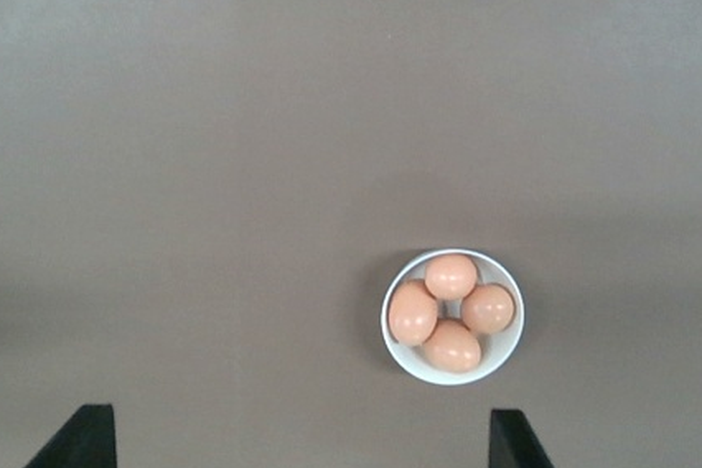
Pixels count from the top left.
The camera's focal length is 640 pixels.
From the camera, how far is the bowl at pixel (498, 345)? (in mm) 549 millimetres.
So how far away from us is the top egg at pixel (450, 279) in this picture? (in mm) 515 millimetres.
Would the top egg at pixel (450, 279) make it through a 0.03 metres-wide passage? No.
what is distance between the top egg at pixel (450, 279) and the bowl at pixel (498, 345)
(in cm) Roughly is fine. 8 centimetres.
